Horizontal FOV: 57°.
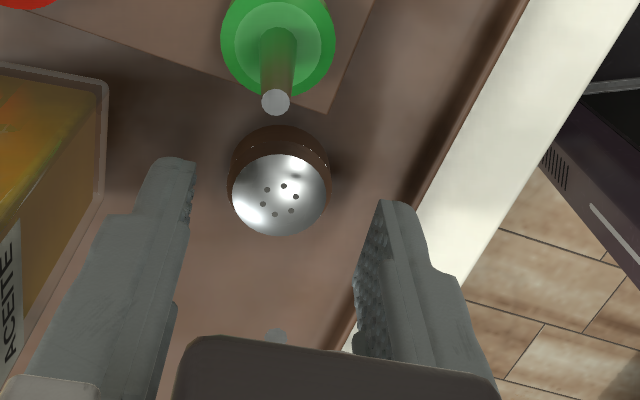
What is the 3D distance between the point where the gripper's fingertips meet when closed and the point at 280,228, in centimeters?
2.1

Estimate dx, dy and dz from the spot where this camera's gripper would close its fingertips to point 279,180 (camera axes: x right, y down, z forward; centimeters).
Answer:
(-0.1, -1.2, 1.2)

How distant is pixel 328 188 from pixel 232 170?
29 mm

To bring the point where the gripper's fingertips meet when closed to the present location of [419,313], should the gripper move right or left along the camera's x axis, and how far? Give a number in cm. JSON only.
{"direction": "right", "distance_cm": 3.1}

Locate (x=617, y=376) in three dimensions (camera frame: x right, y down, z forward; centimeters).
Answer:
(77.1, 45.7, 152.6)

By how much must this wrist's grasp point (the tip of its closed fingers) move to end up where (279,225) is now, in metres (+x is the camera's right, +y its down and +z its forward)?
(-0.001, 0.001, 0.020)

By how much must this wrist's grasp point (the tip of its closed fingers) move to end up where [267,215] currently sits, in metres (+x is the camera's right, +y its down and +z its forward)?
(-0.005, -0.002, 0.018)

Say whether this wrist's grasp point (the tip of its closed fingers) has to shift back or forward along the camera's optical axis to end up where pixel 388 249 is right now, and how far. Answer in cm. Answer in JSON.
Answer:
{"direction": "back", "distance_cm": 2.1}

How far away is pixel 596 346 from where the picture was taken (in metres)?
1.468

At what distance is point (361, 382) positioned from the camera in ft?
0.176

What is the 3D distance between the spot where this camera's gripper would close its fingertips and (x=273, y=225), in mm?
20

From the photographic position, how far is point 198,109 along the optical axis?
0.584 feet

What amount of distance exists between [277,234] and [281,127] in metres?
0.033

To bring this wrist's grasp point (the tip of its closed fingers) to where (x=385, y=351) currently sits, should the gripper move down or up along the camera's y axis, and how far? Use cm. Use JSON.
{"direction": "down", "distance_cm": 2.6}

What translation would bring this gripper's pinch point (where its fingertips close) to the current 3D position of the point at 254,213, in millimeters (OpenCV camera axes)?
(-9, -2, 17)

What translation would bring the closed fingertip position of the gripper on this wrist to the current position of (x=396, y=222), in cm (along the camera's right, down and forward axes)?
(3.0, -0.1, -1.3)

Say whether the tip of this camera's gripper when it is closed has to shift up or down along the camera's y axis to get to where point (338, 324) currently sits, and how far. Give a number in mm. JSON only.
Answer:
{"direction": "down", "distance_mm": 40}

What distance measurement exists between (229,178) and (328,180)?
2.9 cm

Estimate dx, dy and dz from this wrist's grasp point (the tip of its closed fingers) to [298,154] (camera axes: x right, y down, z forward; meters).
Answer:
(0.005, -0.020, 0.012)

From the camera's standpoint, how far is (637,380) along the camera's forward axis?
5.044 feet
